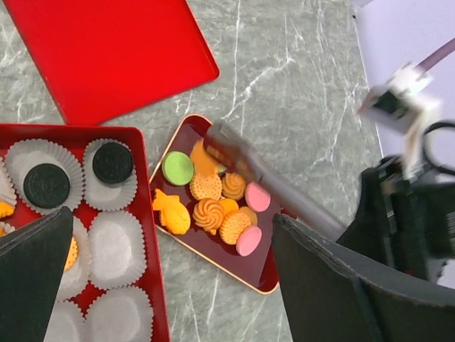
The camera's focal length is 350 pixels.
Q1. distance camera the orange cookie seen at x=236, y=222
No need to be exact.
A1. 46 cm

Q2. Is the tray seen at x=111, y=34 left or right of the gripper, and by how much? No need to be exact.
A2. 9 cm left

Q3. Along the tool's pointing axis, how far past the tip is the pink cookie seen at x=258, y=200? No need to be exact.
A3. 21 cm

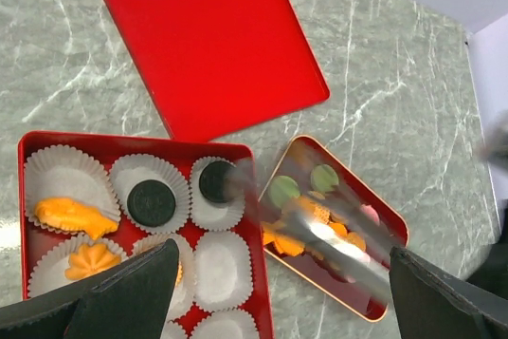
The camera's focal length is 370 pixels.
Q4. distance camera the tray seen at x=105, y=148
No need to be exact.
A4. 33 cm

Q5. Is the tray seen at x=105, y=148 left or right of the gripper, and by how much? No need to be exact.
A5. 17 cm left

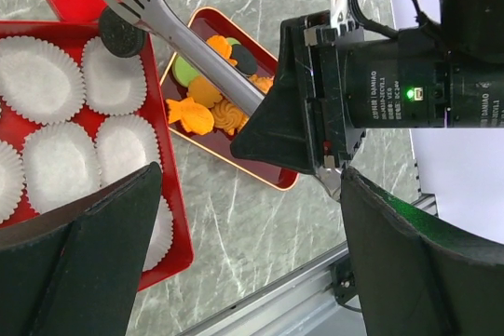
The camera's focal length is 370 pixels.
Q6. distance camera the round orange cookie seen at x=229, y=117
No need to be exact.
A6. 45 cm

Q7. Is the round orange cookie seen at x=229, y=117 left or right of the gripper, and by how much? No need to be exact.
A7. 4 cm left

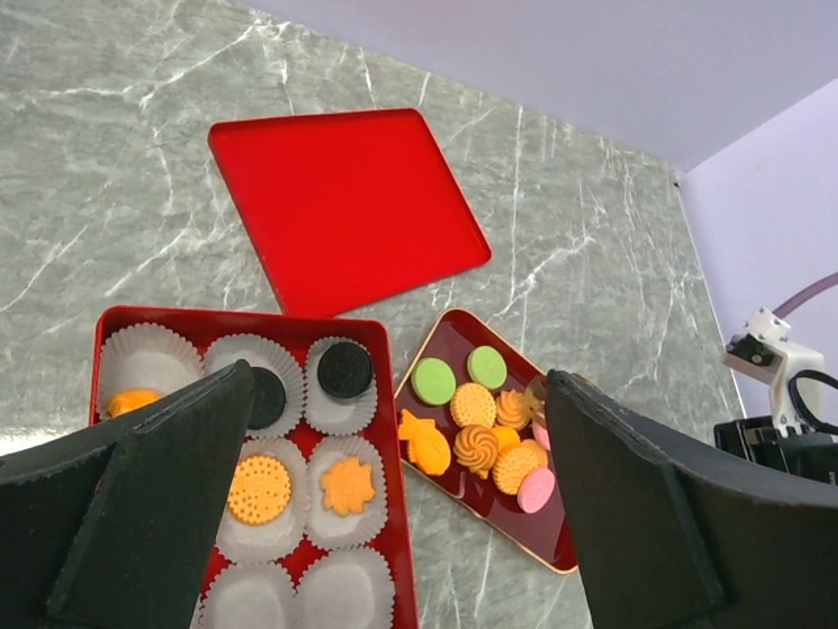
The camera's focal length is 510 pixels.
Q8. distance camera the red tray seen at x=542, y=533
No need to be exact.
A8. 49 cm

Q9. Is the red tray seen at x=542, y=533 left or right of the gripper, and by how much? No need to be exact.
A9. 12 cm right

